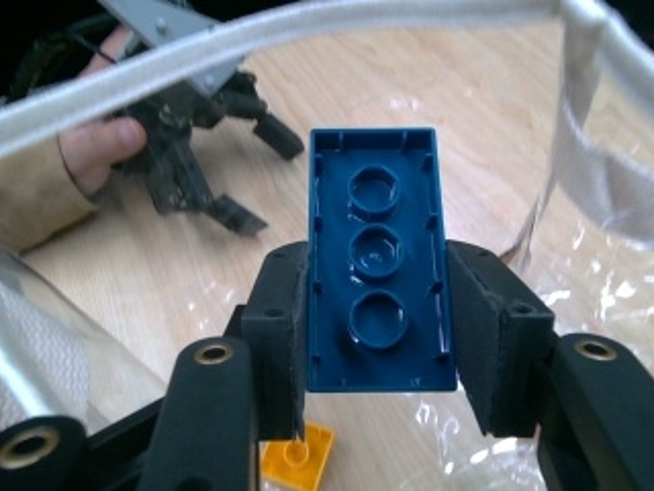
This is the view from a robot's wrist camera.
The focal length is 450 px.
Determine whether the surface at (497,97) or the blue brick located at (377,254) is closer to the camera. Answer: It looks like the blue brick located at (377,254) is nearer.
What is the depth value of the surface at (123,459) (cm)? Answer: Depth: 6.3 cm.
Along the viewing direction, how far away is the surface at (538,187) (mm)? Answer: Somewhere near 344 mm.
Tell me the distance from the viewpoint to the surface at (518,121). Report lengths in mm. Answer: That's 384 mm.
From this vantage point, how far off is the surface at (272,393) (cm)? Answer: Somewhere near 7.7 cm.
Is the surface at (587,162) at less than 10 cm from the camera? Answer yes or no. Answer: No
